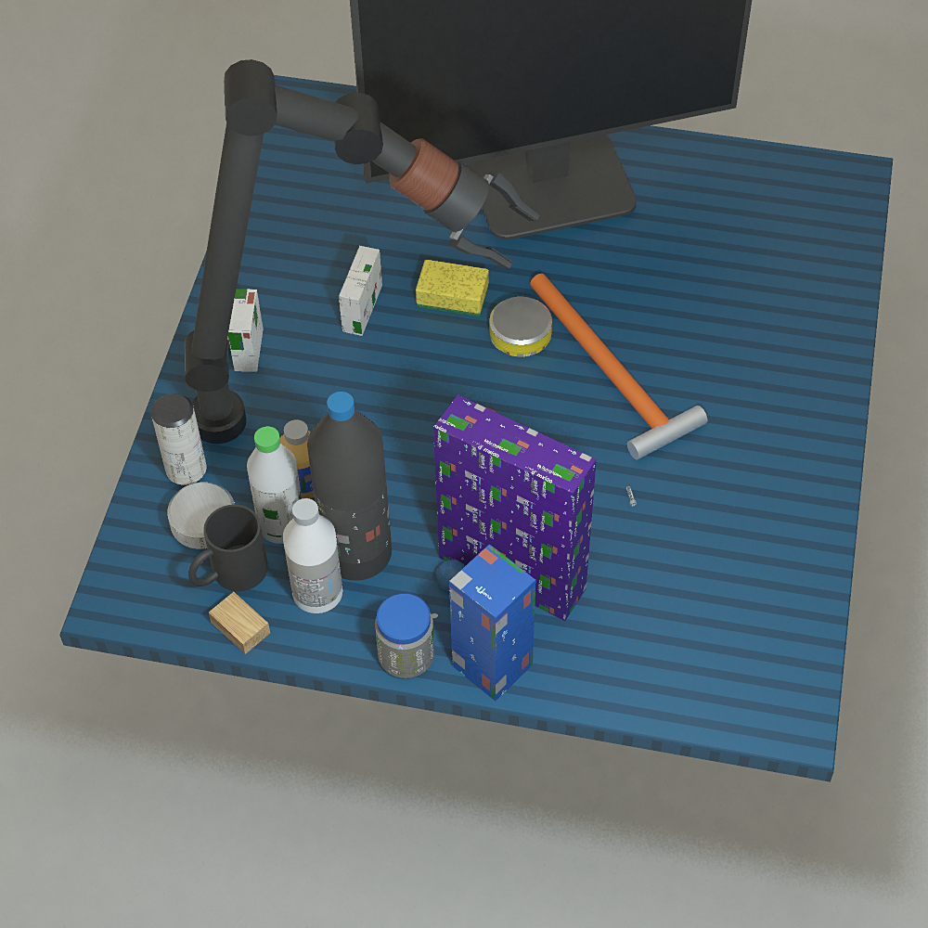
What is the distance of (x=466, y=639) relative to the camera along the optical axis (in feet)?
6.954

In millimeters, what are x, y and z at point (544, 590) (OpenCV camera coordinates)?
(97, 154, 2211)

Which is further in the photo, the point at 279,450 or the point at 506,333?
the point at 506,333

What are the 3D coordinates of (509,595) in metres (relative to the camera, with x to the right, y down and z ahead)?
(0.051, 0.147, 2.032)

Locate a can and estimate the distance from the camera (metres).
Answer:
(195,511), 2.299 metres

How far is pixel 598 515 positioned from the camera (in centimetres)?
233.0

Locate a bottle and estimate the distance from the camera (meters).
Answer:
[273,483], 2.203 meters

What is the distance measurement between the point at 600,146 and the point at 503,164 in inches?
5.88

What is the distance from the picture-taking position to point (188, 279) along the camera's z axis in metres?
3.711

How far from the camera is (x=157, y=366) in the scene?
3.583m

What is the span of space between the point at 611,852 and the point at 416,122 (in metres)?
1.249

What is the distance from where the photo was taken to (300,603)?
2.246 m

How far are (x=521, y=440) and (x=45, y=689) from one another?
143.2 cm

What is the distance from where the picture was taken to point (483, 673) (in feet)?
7.048

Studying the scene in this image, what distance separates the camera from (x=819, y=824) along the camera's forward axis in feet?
9.862

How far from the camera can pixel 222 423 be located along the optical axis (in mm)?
2379

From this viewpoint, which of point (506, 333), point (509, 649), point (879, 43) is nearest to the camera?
point (509, 649)

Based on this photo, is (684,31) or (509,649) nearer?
(509,649)

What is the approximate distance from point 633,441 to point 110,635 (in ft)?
2.323
